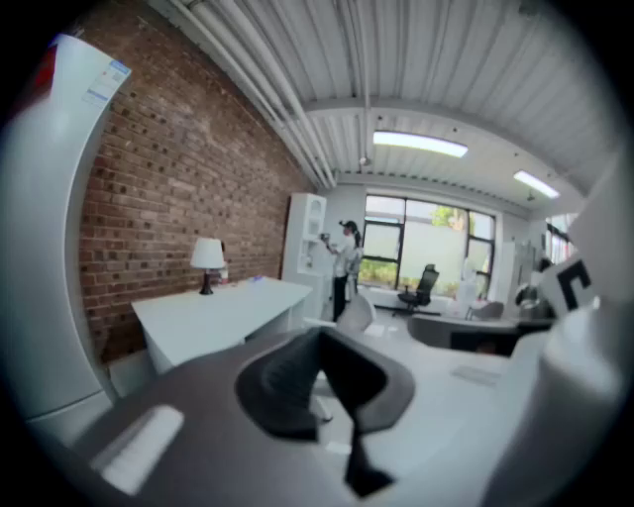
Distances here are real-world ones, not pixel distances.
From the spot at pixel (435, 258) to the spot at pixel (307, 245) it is 2.94 m.
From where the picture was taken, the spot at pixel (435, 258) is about 2.93 m away.
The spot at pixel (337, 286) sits 2.03 m from the camera.
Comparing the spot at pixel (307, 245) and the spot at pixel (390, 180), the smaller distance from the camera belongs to the spot at pixel (307, 245).
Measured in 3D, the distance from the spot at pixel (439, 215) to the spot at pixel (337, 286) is 3.06 m.
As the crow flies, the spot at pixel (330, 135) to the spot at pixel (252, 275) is 2.28 m.
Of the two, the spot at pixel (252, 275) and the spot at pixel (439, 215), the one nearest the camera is the spot at pixel (252, 275).
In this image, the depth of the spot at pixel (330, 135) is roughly 1.91 m.
